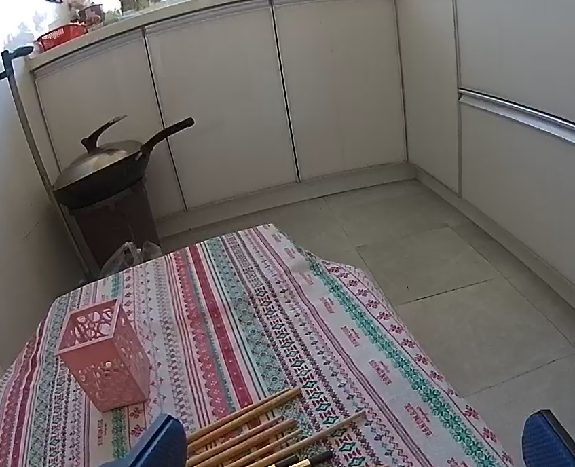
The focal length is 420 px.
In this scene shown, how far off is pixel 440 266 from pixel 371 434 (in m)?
0.743

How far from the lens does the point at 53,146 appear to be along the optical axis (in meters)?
1.240

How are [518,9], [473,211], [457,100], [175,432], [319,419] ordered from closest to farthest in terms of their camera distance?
[175,432]
[319,419]
[518,9]
[457,100]
[473,211]

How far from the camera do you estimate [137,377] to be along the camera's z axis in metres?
0.425

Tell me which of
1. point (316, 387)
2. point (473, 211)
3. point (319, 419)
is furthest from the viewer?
point (473, 211)

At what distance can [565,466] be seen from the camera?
0.068 m

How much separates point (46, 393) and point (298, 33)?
3.907ft

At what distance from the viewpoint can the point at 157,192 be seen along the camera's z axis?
1.387 metres

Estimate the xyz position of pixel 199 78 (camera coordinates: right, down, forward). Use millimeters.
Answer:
(-291, -497, 1254)

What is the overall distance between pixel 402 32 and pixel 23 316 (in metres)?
1.375

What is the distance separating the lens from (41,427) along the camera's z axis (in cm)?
41.9

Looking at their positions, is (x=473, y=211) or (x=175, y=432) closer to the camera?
(x=175, y=432)

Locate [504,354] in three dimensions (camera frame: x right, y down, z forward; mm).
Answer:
(410, 224, 696)

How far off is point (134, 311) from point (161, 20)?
3.216 feet

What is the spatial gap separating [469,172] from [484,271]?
0.933 feet

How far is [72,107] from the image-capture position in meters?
1.207

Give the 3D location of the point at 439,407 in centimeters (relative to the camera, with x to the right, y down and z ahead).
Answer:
(13.6, 15.7, 33.8)

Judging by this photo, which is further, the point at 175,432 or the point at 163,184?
the point at 163,184

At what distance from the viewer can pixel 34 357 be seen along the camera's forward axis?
56.1 centimetres

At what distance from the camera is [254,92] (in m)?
1.303

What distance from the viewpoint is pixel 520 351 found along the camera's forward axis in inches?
27.29

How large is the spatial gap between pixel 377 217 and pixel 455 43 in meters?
0.598

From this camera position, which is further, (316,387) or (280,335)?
(280,335)
